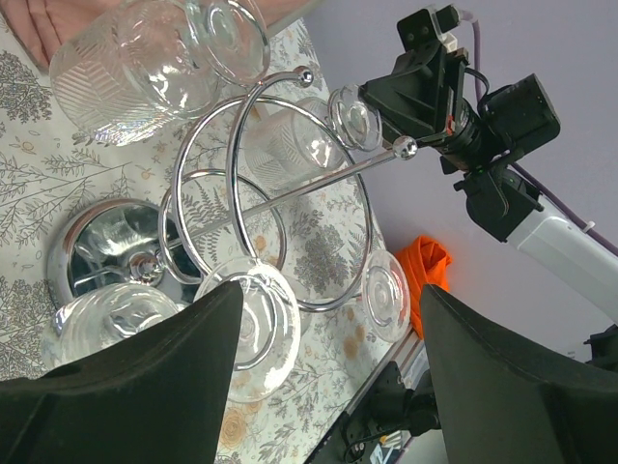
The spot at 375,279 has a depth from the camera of 31 cm.
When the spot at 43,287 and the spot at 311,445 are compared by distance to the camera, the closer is the spot at 43,287.
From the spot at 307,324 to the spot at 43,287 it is 34 cm.
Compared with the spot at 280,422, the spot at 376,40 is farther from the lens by 31 cm.
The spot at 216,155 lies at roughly 54 cm from the camera.
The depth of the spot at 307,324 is 60 cm.
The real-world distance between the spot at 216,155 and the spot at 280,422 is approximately 35 cm.
